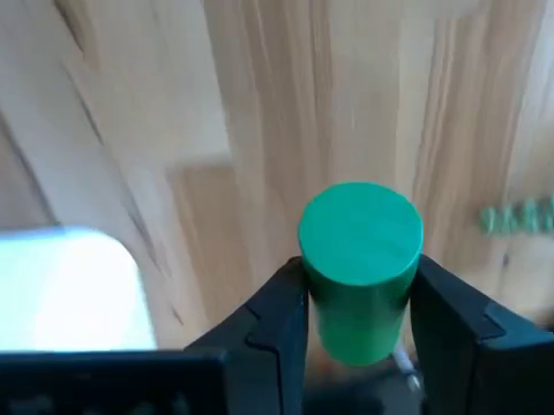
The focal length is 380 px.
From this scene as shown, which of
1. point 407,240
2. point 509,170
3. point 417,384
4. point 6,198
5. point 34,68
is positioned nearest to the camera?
point 407,240

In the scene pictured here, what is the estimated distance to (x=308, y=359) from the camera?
277 millimetres

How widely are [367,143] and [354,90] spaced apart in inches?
1.17

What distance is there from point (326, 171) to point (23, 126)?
14.0cm

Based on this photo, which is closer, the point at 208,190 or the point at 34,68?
the point at 34,68

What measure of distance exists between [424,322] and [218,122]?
13.8 cm

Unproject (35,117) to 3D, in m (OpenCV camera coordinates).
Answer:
(-0.103, -0.039, 0.172)

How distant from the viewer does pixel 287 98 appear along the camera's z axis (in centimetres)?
18.2

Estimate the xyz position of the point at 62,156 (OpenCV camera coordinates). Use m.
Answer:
(-0.097, -0.023, 0.182)

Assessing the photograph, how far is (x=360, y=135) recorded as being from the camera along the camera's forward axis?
196mm

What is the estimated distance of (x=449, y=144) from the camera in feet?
0.677

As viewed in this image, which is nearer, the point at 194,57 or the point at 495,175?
the point at 194,57

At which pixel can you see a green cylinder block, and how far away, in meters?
[360, 265], 0.080 meters

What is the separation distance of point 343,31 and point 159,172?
0.363ft

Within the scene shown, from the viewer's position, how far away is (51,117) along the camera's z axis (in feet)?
0.568

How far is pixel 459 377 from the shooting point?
0.062 m

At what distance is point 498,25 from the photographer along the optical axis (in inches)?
6.97

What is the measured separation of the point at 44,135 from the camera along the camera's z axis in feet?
0.579
